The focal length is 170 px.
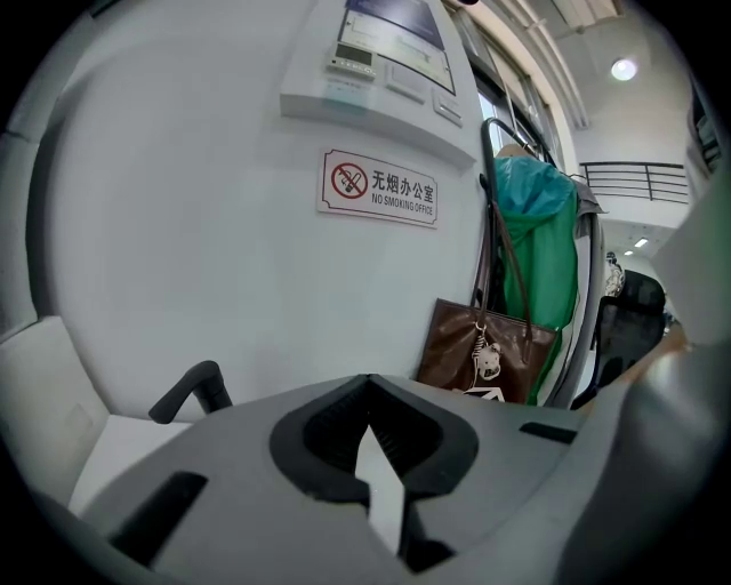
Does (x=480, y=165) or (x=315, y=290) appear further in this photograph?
(x=480, y=165)

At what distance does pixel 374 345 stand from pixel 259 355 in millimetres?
215

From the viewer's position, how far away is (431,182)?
1.064ft

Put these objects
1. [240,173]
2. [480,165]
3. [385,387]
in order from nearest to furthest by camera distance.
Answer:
[385,387], [240,173], [480,165]

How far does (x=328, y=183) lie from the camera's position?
0.824 ft

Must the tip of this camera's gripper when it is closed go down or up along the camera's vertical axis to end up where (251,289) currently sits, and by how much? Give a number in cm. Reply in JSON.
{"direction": "up", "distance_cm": 5.7}

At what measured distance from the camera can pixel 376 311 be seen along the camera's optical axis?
0.330m

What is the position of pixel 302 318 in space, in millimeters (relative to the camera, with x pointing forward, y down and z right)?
(277, 44, -106)

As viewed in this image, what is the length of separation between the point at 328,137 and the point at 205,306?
34.3 cm

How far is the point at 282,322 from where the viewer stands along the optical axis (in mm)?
266

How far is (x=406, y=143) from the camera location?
0.285 meters

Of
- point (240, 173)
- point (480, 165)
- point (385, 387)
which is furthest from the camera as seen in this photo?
point (480, 165)

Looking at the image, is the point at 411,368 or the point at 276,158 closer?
the point at 276,158

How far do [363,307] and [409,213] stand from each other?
0.679 ft

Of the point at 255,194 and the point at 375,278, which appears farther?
the point at 375,278

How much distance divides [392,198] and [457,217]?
18.5 cm

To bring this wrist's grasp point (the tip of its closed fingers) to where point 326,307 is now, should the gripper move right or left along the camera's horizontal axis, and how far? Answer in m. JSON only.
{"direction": "left", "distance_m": 0.076}

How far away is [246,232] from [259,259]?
47 millimetres

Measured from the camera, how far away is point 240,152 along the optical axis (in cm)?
18.7

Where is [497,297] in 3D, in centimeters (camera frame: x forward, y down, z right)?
(38.2, 1.5, 33.9)

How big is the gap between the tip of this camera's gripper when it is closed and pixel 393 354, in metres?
0.278

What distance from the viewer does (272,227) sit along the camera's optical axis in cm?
23.5

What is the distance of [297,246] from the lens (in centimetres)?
25.5

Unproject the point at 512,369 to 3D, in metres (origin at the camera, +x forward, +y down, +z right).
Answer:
(0.315, 0.185, 0.347)

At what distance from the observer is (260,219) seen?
0.226 m

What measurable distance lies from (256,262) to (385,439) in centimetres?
26.8

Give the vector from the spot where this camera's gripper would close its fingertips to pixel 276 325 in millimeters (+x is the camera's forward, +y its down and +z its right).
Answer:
(153, 1, -154)
